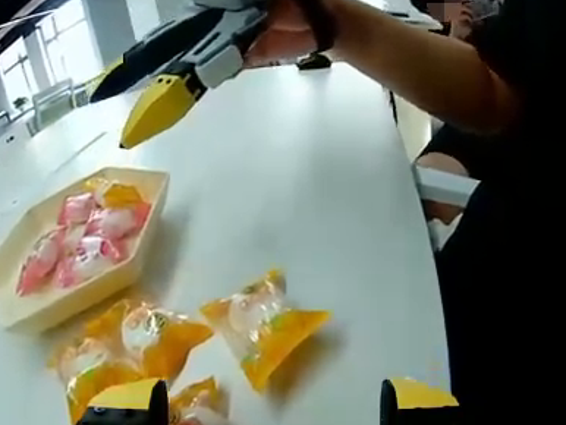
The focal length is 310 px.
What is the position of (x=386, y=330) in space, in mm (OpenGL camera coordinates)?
(57, -64, -154)

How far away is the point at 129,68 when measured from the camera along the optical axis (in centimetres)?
21.8

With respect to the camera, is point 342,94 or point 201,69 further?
point 342,94

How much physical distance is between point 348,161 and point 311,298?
0.570 ft

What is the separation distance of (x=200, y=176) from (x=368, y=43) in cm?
22.0

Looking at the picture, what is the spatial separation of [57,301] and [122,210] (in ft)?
0.348

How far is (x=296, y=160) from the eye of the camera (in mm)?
325

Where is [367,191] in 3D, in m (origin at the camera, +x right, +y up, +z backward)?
(0.074, 0.019, -0.264)

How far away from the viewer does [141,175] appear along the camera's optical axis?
281 mm

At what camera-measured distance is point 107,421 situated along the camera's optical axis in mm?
66

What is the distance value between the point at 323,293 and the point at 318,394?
0.212 feet

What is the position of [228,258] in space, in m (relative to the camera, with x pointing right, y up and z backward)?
(-0.039, -0.033, -0.216)

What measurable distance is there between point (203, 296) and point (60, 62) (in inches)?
237.40

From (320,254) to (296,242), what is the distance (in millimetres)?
21

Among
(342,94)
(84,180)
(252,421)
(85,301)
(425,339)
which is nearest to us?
(252,421)

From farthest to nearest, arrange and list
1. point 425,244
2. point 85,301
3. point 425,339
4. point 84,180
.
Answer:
point 84,180, point 425,244, point 85,301, point 425,339

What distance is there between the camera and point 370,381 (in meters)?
0.131

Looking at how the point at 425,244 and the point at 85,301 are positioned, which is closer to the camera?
the point at 85,301

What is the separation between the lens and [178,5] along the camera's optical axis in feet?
11.757

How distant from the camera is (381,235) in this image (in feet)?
0.708

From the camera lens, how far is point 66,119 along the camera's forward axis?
933 mm

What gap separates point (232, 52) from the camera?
0.189 metres

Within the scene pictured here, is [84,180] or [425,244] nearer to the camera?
[425,244]
